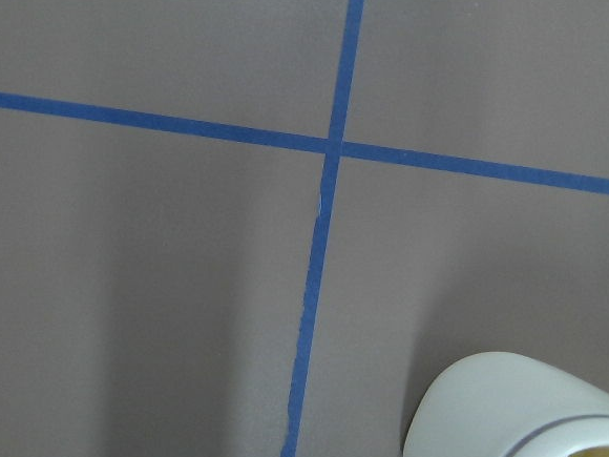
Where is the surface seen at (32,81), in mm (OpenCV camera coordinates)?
(-180, -97, 319)

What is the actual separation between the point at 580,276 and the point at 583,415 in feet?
0.478

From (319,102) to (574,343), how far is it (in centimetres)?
23.5

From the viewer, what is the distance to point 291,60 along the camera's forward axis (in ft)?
1.048

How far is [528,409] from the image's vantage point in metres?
0.225

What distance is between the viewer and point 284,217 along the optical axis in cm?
32.3

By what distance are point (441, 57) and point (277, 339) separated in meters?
0.216

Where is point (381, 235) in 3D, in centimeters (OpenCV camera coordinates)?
(5.1, 0.5, 32.4)

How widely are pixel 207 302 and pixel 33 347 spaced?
123 millimetres

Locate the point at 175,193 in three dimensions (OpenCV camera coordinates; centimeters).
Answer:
(-8.6, -2.3, 32.2)

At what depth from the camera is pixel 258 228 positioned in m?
0.323

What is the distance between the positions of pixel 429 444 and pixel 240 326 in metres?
0.137

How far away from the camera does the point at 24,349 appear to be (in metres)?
0.326

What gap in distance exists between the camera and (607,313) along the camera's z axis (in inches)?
12.86

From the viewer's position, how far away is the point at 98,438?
1.077 feet

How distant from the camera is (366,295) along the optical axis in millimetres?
325

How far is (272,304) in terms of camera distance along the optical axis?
32.5cm

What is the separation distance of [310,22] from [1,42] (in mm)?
204
